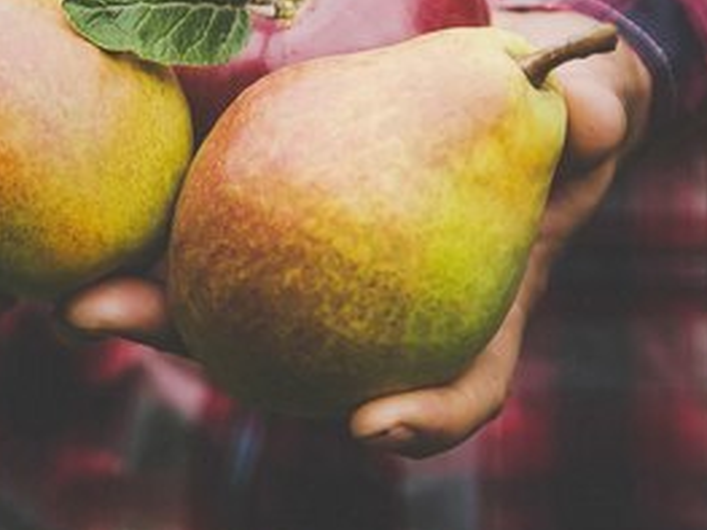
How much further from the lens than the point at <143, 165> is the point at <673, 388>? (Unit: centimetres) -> 9.4 centimeters
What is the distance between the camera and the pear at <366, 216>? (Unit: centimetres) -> 55.6 centimeters
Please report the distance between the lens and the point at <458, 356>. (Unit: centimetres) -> 56.8 centimeters
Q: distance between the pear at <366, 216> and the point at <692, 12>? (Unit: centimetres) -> 11.8 centimeters
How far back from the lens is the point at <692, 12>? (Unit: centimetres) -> 63.1 centimeters
